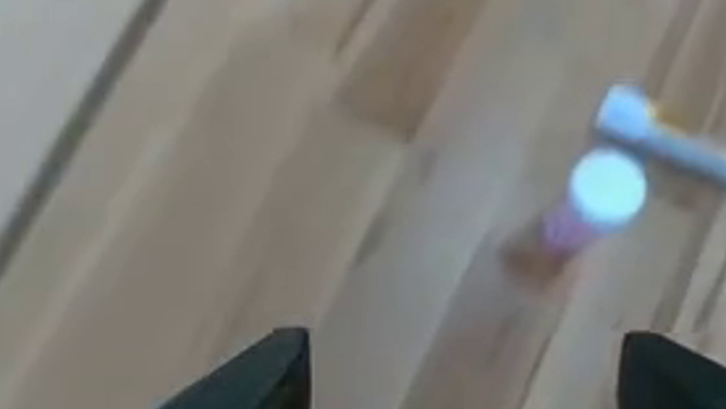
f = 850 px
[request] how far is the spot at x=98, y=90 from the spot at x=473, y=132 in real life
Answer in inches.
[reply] That's roughly 7.6 in.
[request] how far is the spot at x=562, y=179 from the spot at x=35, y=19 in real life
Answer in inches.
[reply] That's roughly 9.0 in.
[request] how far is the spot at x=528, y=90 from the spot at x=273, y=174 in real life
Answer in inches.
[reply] That's roughly 4.6 in.
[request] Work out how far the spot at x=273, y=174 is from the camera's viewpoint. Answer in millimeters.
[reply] It's roughly 356 mm from the lens.
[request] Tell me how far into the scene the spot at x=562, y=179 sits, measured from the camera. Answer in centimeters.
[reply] About 36.2 cm.
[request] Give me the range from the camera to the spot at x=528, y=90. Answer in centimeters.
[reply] Depth: 37.2 cm.
